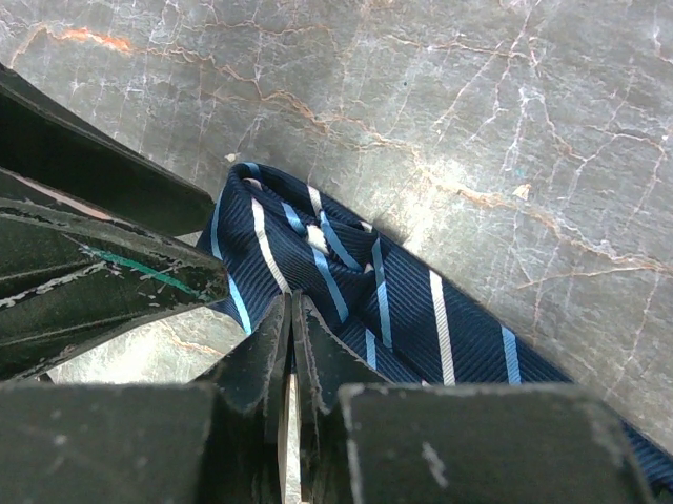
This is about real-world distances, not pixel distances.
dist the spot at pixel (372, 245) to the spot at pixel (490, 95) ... 6 centimeters
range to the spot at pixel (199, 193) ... 16 centimeters
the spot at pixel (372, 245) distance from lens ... 15 centimeters
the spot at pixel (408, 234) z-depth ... 15 centimeters
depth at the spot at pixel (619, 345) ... 13 centimeters
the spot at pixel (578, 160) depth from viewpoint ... 13 centimeters
